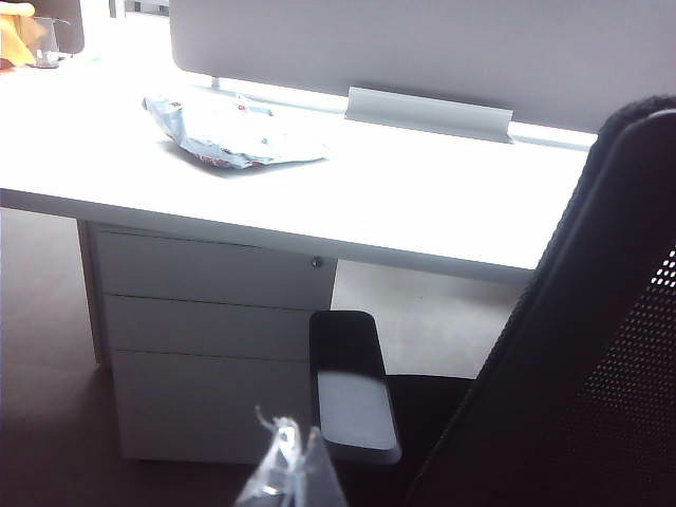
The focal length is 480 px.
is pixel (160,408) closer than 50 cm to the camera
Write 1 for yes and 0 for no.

0

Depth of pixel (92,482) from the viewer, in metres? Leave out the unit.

1.053

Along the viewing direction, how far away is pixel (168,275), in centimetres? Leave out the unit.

86.5

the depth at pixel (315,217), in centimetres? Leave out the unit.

57.9

